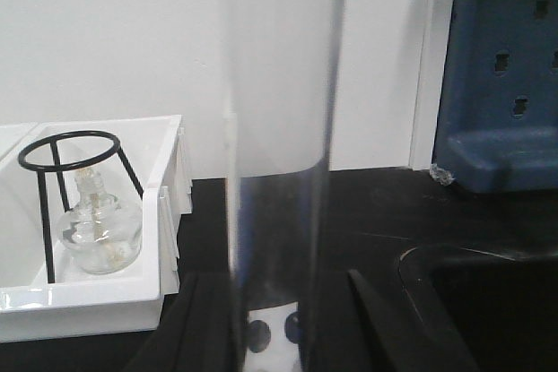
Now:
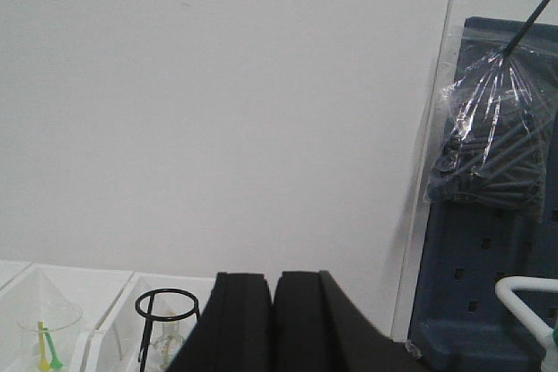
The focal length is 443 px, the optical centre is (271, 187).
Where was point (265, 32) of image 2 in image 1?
out of view
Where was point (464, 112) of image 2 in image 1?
out of view
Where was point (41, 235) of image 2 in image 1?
out of view
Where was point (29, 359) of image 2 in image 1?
out of view
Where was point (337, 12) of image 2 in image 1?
out of view
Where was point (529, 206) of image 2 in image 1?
out of view
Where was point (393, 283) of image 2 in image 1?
[409, 93]
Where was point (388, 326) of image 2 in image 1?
[406, 151]
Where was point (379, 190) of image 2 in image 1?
out of view
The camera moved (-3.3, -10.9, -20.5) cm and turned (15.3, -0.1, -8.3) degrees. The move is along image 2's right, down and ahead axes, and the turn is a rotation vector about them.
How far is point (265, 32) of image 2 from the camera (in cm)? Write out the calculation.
In image 1: out of view, so can't triangulate
Depth by eye ≈ 68.1 cm
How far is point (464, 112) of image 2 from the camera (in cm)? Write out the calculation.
In image 1: out of view, so can't triangulate
Depth by eye ≈ 65.7 cm
